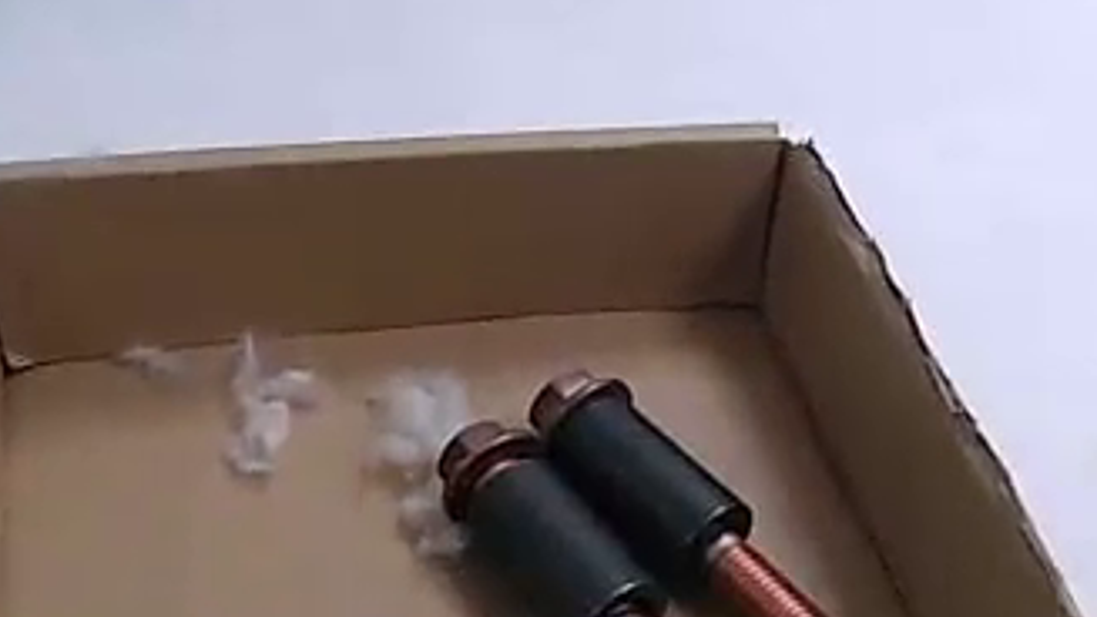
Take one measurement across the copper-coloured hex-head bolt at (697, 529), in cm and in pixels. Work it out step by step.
True size ≈ 1.9 cm
Edge pixels: (656, 572), (731, 495)
Size in the image = √((731 - 656)² + (572 - 495)²) = 107 px
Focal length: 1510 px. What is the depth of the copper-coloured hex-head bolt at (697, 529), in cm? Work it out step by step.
Distance from the camera = focal length × true size / size in the image = 1510 × 1.9 / 107 = 26.8 cm
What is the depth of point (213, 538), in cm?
27.3
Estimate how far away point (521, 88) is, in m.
0.372
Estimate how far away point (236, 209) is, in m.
0.287
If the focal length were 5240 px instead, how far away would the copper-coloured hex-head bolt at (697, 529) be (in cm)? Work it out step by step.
Distance from the camera = focal length × true size / size in the image = 5240 × 1.9 / 107 = 93.0 cm
